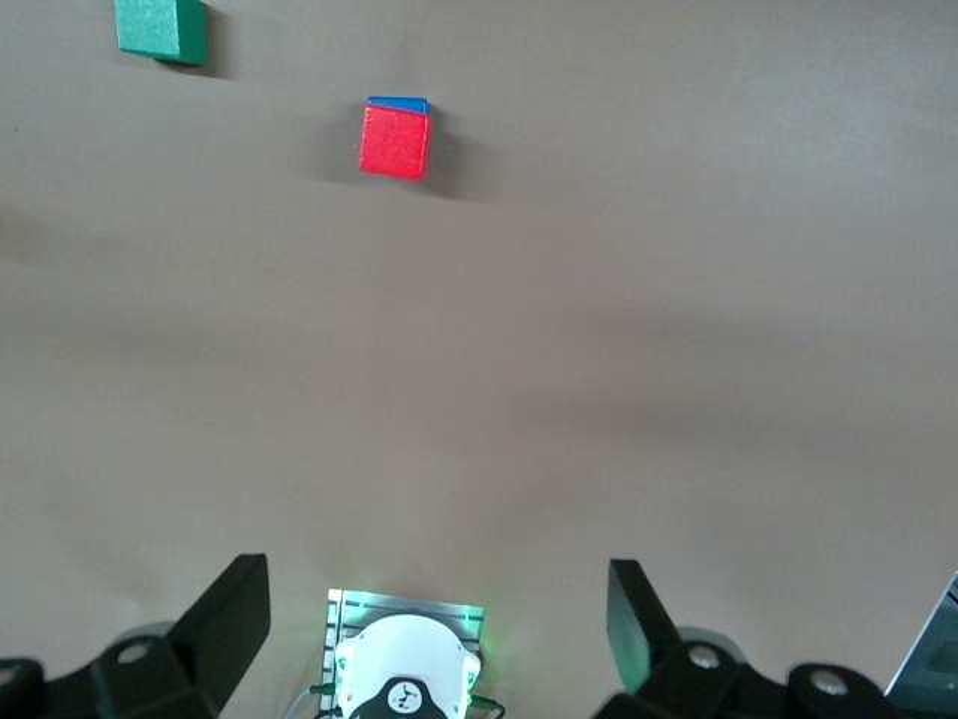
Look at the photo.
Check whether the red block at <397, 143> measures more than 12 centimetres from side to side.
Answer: No.
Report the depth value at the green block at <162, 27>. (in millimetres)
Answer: 458 millimetres.
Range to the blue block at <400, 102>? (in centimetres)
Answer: 48.3 centimetres.
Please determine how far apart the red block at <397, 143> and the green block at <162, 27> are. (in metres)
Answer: 0.207 metres.
